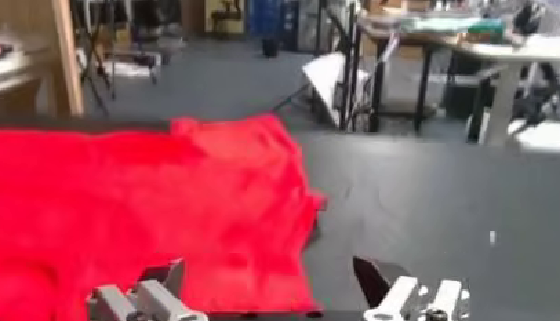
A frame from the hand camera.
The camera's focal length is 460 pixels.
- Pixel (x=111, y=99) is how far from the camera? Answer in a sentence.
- I'd say 3.66 m.
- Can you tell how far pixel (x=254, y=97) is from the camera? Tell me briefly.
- 3.85 m from the camera.
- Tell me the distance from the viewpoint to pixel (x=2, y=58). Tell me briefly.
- About 1.05 m from the camera.
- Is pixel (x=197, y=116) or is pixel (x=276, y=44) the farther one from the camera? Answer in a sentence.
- Pixel (x=276, y=44) is further.
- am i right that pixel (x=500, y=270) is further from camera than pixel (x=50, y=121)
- Nope.
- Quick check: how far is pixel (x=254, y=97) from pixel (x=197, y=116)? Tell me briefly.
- Just about 0.70 m.
